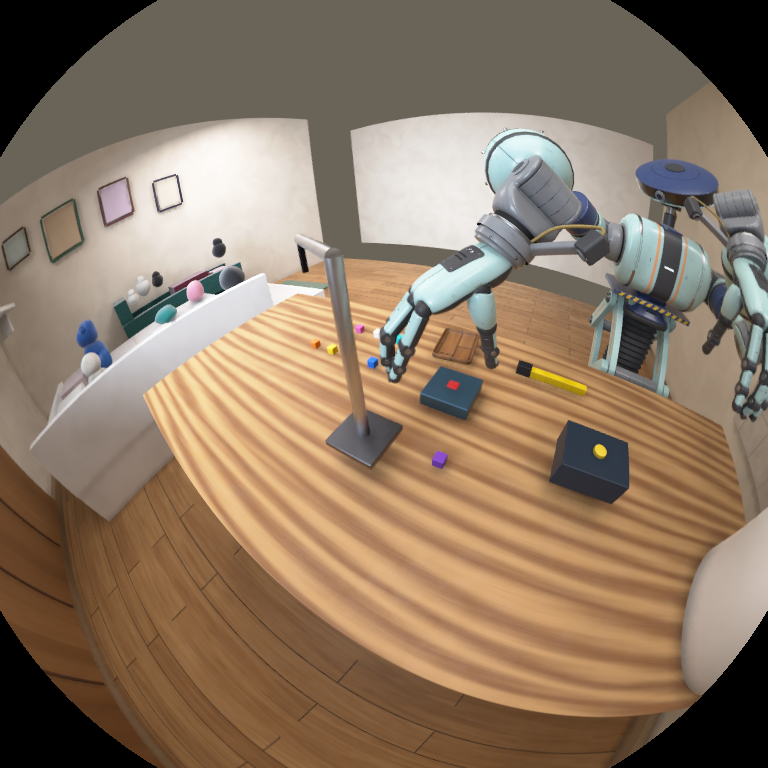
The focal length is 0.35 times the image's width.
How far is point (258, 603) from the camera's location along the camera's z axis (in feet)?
2.450

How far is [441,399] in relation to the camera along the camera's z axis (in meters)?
0.498

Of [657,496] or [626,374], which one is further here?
[626,374]

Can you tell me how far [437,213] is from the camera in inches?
167.21

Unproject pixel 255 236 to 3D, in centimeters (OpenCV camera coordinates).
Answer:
(-184.2, -211.4, 314.5)

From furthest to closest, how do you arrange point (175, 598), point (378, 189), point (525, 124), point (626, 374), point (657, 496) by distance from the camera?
point (378, 189) > point (525, 124) > point (175, 598) > point (626, 374) > point (657, 496)

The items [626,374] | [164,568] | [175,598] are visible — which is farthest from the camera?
[164,568]

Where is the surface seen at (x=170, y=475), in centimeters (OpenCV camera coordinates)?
(-131.0, 56.1, 121.6)

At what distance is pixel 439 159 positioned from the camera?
3516 millimetres

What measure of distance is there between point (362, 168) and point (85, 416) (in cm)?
595.2

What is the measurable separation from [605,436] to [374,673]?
103.6 cm

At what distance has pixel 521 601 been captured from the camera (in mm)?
237

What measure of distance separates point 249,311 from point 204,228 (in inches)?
88.00

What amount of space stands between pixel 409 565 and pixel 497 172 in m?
0.506

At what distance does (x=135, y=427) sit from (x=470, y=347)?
1718 millimetres

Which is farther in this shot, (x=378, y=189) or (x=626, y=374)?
(x=378, y=189)

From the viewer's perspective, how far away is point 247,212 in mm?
2863

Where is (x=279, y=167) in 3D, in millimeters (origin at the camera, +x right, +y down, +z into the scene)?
(-1563, -3239, 2885)

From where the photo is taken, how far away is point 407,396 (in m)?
0.554

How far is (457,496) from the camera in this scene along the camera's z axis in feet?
1.235

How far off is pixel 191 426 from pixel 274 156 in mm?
4251

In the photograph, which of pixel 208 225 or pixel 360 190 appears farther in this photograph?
pixel 360 190

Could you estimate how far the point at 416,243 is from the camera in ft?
16.014
